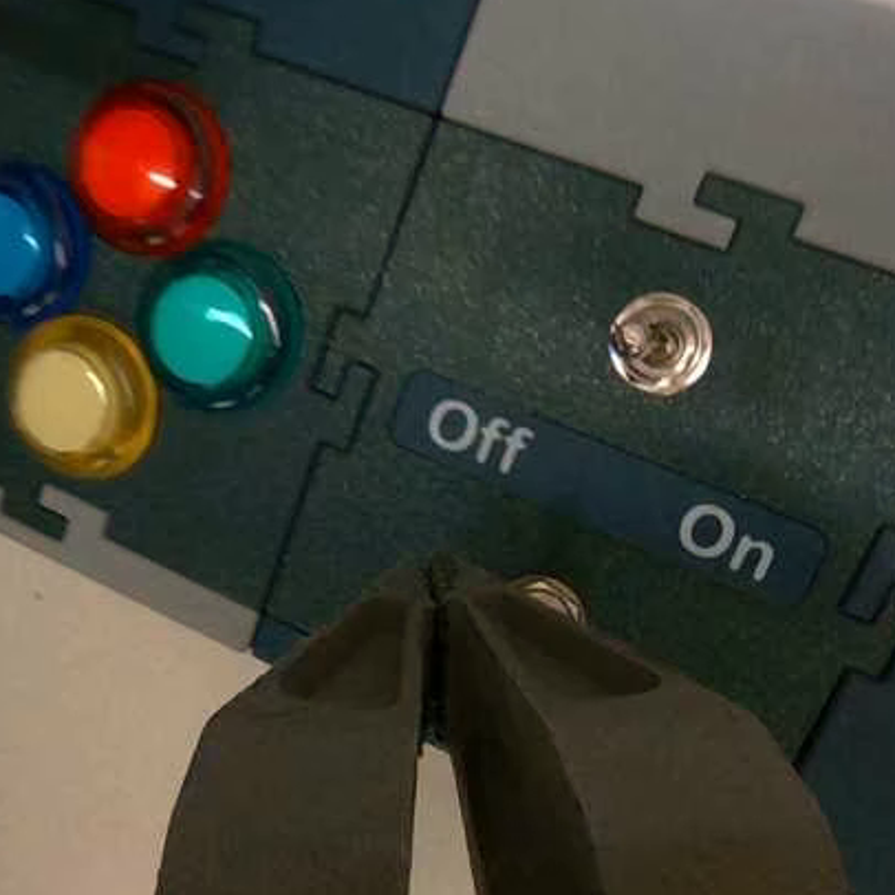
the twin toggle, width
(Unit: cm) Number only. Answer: 1.7
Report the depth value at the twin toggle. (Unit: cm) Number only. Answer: 15.8
